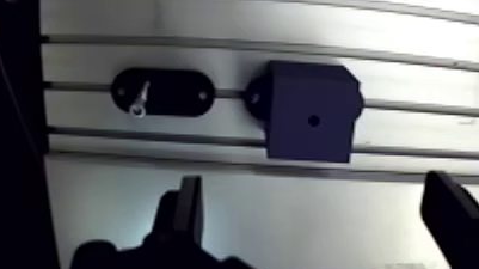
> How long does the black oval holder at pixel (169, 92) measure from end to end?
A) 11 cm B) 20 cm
A
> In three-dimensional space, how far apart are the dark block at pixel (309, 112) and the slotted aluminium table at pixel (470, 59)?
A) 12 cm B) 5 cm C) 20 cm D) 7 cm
C
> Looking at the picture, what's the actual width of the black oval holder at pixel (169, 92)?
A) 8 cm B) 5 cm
B
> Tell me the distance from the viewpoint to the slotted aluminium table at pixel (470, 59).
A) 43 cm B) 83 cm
A
